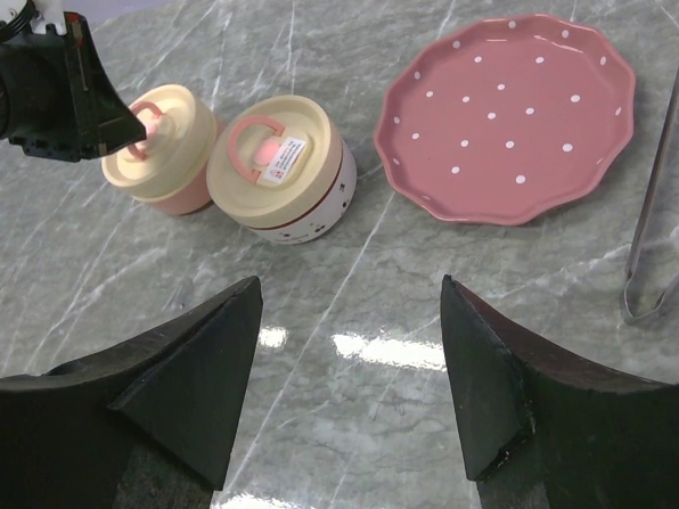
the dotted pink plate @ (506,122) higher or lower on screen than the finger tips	higher
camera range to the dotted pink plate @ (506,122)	14.0 inches
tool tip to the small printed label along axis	7.0 inches
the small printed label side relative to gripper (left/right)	left
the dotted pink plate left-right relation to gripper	right
